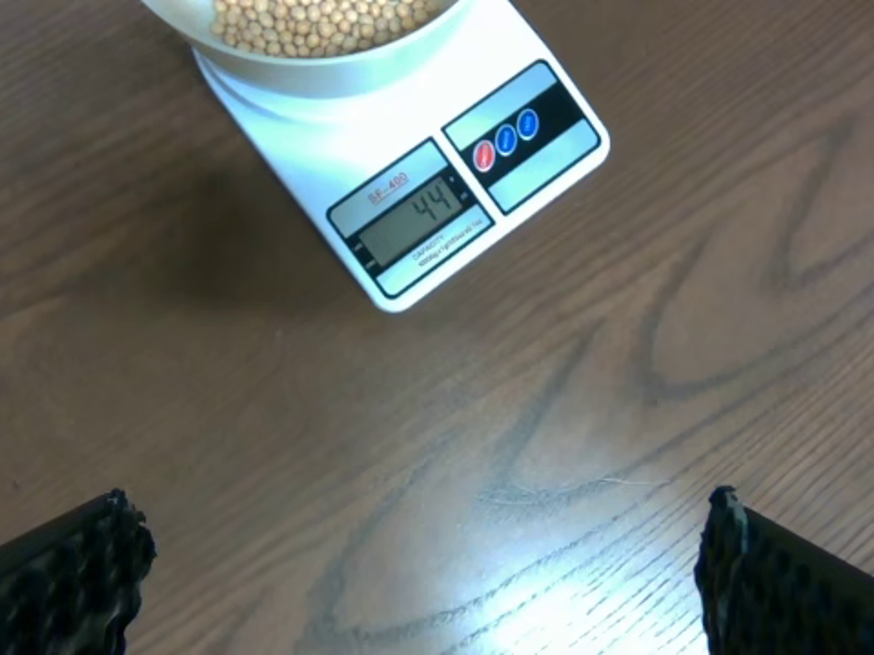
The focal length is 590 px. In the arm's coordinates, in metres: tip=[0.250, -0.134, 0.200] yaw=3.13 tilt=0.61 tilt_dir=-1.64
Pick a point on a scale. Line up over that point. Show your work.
Scale: at (421, 164)
Spot straight below the gripper: (409, 456)
Offset right in the image ≈ 0.003 m
Offset up in the image ≈ 0.145 m
Image right, in the arm's axes = (cos(yaw), sin(yaw)) = (cos(3.13), sin(3.13)) = (-1.000, 0.012)
Image up, in the arm's axes = (-sin(yaw), cos(yaw)) = (-0.012, -1.000)
Move = offset right × image right + offset up × image up = 0.003 × (-1.000, 0.012) + 0.145 × (-0.012, -1.000) = (-0.005, -0.145) m
Target = tip + move = (0.250, -0.134) + (-0.005, -0.145) = (0.245, -0.279) m
Length of the move = √((-0.005)² + (-0.145)²) = 0.145 m
Lined up to begin with (within 0.02 m)? 0.145 ≥ 0.02, so no
